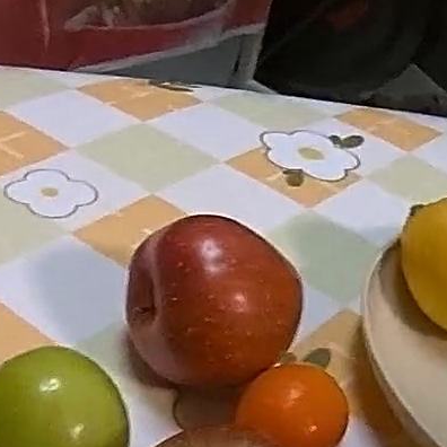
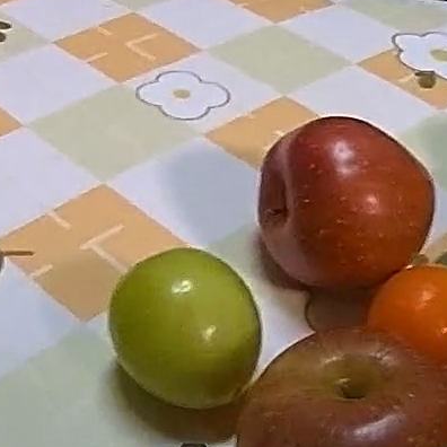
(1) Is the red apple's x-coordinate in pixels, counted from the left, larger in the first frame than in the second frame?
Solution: no
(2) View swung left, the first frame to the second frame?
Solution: yes
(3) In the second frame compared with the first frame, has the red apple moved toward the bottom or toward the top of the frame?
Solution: toward the top
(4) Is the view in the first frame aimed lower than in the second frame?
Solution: no
